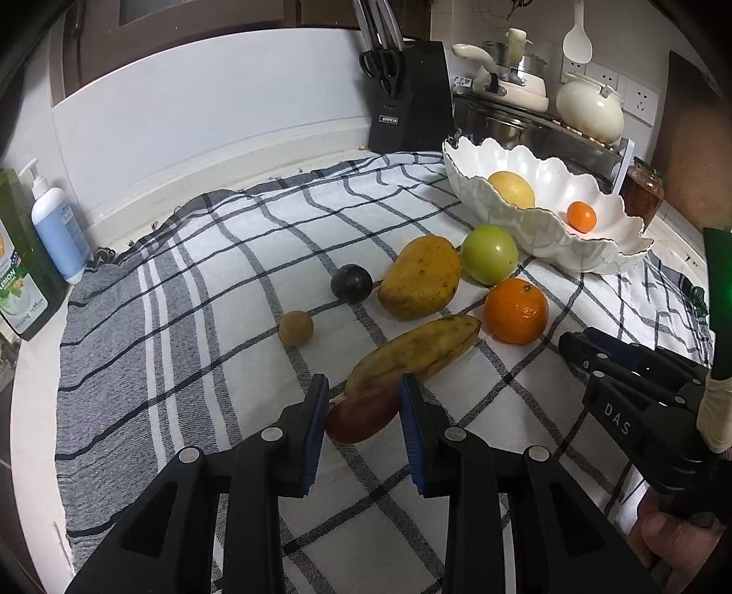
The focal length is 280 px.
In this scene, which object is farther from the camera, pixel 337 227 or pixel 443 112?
pixel 443 112

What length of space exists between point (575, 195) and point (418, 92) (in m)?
0.30

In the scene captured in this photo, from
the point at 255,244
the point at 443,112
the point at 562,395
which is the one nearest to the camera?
the point at 562,395

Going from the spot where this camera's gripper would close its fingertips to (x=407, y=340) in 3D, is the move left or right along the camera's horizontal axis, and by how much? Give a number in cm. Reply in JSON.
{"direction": "right", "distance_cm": 2.5}

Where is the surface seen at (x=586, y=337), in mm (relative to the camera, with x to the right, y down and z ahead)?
(167, 20, 160)

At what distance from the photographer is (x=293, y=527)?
10.5cm

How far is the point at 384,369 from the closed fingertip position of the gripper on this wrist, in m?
0.02

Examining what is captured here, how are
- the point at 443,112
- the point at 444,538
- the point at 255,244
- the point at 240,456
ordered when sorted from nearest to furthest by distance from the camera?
the point at 240,456 < the point at 444,538 < the point at 255,244 < the point at 443,112

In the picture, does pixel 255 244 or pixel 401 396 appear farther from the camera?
pixel 255 244

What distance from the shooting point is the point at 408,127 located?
0.39m

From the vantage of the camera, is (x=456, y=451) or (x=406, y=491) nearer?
(x=456, y=451)

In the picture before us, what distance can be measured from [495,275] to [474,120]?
0.47m

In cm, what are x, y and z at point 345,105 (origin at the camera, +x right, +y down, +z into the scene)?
(-3.1, -37.3, 41.3)

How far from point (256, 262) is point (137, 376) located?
0.14m

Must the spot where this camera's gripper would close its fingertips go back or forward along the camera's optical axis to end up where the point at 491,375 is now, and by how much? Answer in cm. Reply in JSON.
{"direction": "forward", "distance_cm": 3.3}

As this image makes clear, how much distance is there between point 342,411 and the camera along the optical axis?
4.05 inches

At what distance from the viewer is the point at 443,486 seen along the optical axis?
6.2 centimetres

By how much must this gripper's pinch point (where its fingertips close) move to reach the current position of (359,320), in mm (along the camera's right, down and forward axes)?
(-2, -28, 64)

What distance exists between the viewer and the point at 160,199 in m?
0.31

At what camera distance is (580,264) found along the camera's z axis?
0.20m

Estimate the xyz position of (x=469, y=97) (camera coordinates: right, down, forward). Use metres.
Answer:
(0.223, -0.446, 0.433)

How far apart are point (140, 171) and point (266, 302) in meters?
0.32

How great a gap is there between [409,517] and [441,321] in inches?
4.40

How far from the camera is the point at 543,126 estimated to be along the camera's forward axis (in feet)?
1.31

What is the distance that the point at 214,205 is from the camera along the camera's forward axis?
12.14 inches

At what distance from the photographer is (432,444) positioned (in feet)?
0.23

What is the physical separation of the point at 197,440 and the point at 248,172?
392 mm
